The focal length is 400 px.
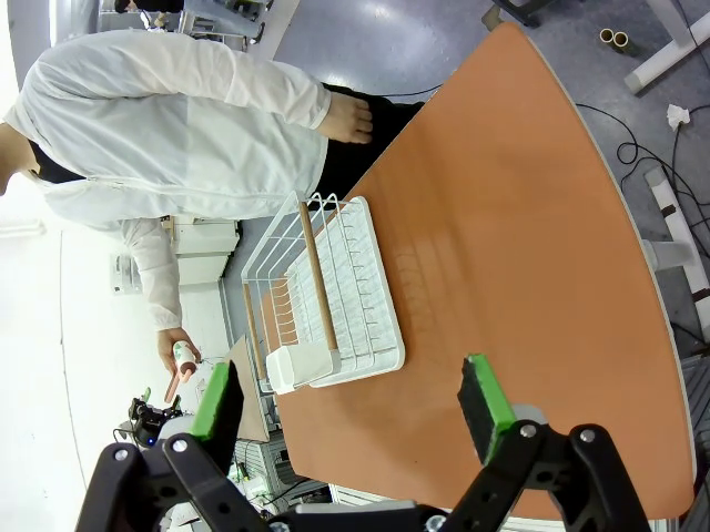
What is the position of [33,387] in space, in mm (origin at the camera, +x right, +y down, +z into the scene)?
(-2942, 1038, 2717)

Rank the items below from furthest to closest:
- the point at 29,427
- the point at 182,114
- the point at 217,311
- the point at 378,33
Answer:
the point at 217,311 → the point at 29,427 → the point at 378,33 → the point at 182,114

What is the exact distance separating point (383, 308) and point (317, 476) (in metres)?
0.65

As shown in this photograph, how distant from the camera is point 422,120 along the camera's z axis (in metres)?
0.60

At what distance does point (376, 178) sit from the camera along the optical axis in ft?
2.40

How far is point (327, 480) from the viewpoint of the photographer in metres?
0.99

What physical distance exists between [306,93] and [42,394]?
3.75 meters

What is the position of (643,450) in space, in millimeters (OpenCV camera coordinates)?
(292, 179, 304)

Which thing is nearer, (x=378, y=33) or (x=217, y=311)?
(x=378, y=33)

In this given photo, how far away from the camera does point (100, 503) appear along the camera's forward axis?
0.219 feet

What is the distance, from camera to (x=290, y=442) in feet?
4.13

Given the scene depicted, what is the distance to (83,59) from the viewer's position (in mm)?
507

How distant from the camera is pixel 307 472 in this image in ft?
3.69

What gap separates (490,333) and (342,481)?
639 mm

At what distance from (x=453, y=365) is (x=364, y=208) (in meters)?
0.33

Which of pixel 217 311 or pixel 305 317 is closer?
pixel 305 317

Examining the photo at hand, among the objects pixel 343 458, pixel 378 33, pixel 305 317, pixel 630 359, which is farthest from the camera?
pixel 378 33

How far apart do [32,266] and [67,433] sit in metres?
1.68

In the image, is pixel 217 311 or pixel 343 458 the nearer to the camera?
pixel 343 458

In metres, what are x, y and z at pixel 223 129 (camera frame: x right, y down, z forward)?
(-0.251, -0.275, 0.703)

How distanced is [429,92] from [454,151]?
4.825 ft

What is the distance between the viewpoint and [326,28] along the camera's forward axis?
8.764ft

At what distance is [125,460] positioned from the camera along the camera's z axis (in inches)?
3.20
